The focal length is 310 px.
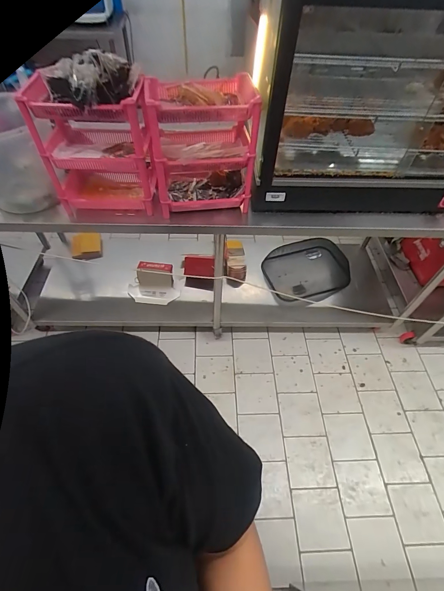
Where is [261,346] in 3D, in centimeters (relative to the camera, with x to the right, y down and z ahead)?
(21.1, 27.5, 167.3)

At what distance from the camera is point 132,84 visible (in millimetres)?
816

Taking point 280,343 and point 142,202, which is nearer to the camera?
point 142,202

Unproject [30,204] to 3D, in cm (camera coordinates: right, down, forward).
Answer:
(-64.1, -30.5, 103.3)

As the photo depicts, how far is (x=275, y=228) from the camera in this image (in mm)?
1024

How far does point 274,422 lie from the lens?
4.697 feet

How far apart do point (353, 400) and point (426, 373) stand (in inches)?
17.27

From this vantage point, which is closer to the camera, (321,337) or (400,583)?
(400,583)

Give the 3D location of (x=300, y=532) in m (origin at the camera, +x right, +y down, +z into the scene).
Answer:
(0.307, 0.925, 1.204)

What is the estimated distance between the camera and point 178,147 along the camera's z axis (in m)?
0.892

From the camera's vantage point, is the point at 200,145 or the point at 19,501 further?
the point at 200,145

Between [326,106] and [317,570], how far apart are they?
1499 mm

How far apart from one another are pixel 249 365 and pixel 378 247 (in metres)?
1.178

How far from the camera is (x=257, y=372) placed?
5.156 feet

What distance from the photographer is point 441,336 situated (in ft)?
5.210

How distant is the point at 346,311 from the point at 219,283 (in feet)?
2.180

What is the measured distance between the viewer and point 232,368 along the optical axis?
1593mm

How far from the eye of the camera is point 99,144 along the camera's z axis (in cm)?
103.9

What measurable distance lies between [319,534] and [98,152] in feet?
5.227

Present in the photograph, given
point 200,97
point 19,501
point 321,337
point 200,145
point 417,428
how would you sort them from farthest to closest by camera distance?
point 321,337 → point 417,428 → point 200,145 → point 200,97 → point 19,501

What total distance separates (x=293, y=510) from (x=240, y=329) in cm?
85.3

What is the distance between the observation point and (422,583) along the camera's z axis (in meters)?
1.004

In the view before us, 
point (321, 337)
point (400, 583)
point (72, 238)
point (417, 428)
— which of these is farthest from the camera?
point (72, 238)
